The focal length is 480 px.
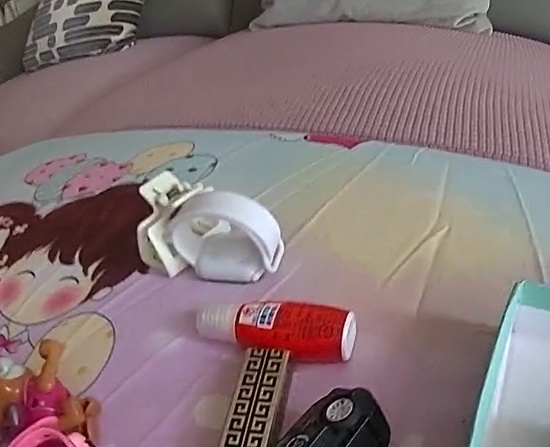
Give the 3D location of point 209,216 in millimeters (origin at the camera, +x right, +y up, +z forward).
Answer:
(-33, 4, 243)

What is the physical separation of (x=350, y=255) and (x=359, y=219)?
0.110 ft

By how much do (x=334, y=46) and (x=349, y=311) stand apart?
1.731ft

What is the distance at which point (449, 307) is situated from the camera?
0.218 meters

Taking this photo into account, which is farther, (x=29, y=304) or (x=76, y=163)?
(x=76, y=163)

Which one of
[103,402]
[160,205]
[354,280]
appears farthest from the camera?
[160,205]

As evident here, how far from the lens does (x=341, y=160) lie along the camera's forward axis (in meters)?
0.356

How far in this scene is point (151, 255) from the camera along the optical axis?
282 millimetres

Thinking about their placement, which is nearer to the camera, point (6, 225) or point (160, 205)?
point (160, 205)

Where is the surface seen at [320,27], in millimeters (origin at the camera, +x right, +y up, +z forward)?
(64, 330, 746)

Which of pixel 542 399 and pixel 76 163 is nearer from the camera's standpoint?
pixel 542 399

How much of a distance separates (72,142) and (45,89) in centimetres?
48.6

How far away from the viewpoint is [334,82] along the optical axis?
0.523 m

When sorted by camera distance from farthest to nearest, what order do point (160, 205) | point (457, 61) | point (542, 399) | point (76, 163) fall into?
point (457, 61), point (76, 163), point (160, 205), point (542, 399)

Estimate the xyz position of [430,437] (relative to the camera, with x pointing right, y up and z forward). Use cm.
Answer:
(6.1, -8.1, 16.6)

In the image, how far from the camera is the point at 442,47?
1.997 feet

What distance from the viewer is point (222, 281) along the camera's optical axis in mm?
264

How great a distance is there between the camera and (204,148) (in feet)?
1.356

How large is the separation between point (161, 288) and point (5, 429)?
0.384 ft

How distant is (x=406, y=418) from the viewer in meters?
0.175

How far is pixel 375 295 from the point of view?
233 mm

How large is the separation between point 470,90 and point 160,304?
0.392 m

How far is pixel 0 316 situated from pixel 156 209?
5.21 inches
